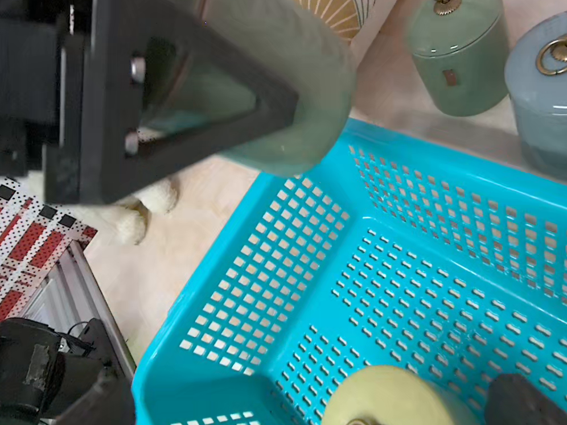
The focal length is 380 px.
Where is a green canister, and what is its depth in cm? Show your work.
Position in the image: (456, 37)
Opposite edges: (412, 55), (508, 39)
Span in pixels = √((508 - 412)² + (55 - 39)²) = 97 px
Actual span ≈ 7.7 cm
Depth = focal length · actual span / span in pixels = 380 · 7.7 / 97 = 30.2 cm
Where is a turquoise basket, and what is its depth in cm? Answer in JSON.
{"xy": [422, 258], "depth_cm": 32.8}
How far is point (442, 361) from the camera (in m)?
0.286
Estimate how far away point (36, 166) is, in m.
0.120
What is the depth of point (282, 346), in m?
0.359
